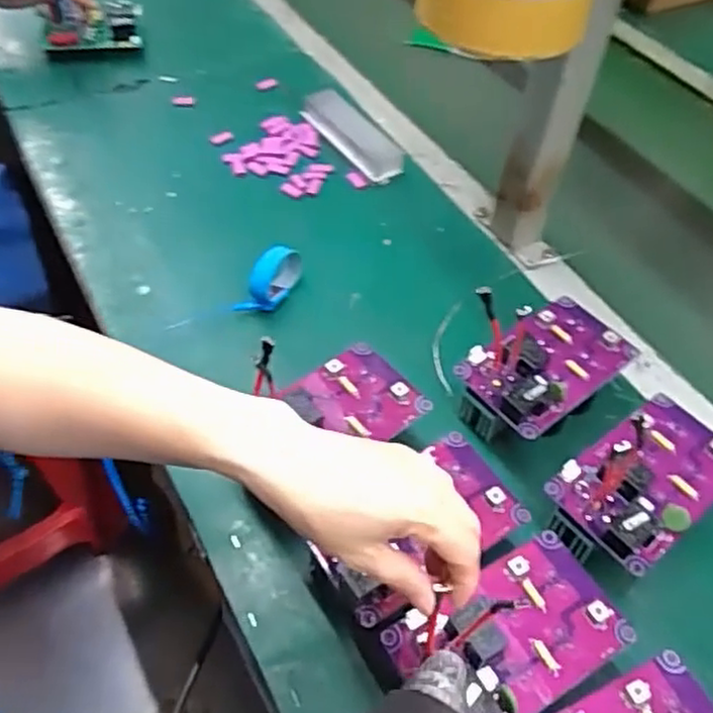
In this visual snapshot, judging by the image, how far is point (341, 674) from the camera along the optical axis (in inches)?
18.30

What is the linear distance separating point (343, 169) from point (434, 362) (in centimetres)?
27.2

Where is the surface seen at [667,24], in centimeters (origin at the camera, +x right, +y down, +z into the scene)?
(48.5, -51.8, 110.2)

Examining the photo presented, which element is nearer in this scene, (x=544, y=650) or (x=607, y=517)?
(x=544, y=650)

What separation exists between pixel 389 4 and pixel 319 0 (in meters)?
0.125

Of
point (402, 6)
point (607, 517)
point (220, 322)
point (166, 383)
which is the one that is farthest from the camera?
point (402, 6)

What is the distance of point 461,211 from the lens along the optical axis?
758mm

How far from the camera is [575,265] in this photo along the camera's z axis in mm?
719

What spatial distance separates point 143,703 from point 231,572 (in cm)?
73.7

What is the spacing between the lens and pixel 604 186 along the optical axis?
0.804 meters

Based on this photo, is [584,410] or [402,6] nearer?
[584,410]

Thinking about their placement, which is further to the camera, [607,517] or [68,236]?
[68,236]

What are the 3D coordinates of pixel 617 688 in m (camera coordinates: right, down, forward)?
(0.154, 0.196, 0.417)

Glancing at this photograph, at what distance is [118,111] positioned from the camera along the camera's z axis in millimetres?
841

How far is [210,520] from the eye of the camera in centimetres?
51.8

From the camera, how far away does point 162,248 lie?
71.0cm

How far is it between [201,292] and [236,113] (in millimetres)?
285

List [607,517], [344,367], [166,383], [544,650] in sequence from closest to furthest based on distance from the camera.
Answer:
[166,383] → [544,650] → [607,517] → [344,367]

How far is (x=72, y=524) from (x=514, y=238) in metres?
0.892

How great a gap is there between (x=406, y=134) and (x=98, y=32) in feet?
1.363

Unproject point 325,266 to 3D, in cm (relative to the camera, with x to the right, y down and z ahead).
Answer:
(-3.0, -8.9, 69.7)

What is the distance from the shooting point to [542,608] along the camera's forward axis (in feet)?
1.452

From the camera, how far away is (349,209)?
2.463 feet
